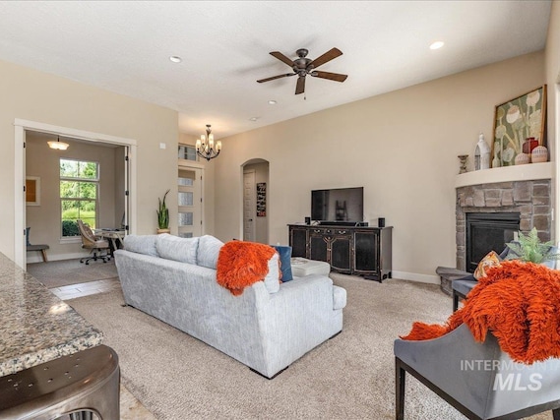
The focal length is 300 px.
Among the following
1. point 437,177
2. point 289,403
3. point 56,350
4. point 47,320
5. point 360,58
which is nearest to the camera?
point 56,350

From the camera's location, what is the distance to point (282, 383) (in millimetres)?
1982

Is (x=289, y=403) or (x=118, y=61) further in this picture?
(x=118, y=61)

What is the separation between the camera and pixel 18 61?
3758mm

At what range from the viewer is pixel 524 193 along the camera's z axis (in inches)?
137

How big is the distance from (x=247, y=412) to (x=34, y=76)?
498cm

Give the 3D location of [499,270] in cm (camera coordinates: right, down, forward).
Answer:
(84, 24, 119)

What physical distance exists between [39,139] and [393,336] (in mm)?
7938

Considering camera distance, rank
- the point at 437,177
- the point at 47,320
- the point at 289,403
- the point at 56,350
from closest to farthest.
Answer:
the point at 56,350 → the point at 47,320 → the point at 289,403 → the point at 437,177

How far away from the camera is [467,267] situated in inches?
165

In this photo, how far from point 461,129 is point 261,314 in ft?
13.4

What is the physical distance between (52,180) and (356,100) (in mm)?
7044

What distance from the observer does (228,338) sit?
87.7 inches

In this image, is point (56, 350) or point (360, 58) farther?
point (360, 58)

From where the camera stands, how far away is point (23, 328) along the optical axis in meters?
0.66

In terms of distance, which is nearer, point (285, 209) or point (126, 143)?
point (126, 143)

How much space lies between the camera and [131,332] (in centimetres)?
271

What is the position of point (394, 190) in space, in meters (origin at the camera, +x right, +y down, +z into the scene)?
(1.88, -0.32, 5.02)

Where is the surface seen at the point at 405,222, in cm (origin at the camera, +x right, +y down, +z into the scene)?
(202, 21, 491)

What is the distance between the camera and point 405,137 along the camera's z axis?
4.90 m

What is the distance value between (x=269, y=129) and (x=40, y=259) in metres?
5.99

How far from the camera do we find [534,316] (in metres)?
0.97

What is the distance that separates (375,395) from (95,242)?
20.9 ft
